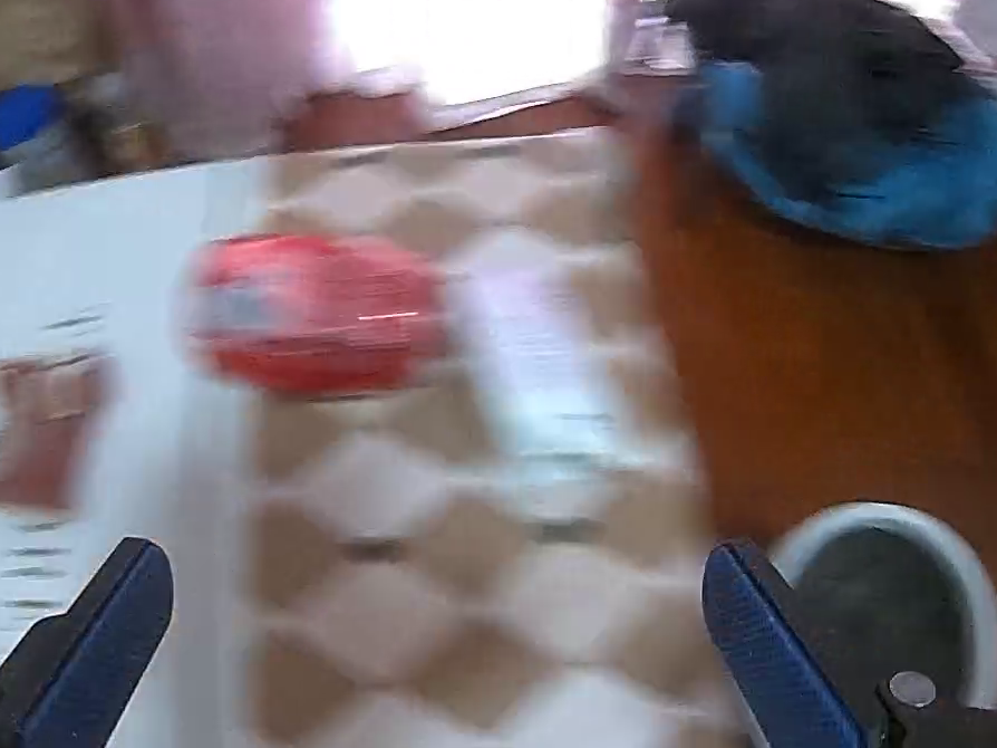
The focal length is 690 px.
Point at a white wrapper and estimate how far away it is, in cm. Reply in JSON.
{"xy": [547, 373], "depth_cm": 29.1}
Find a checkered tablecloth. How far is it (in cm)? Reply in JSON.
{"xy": [452, 686], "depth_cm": 25.3}
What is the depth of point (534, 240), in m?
0.373
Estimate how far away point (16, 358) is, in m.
0.337
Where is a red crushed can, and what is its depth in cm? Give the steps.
Pixel: (318, 315)
Endpoints: (317, 232), (317, 400)
Span in pixels = 400 - 232 = 168 px
Physical span ≈ 7.6 cm
Depth = focal length * physical span / span in pixels = 690 * 7.6 / 168 = 31.2 cm
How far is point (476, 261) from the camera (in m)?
0.365
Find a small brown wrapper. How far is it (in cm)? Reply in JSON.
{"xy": [45, 429], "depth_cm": 29.4}
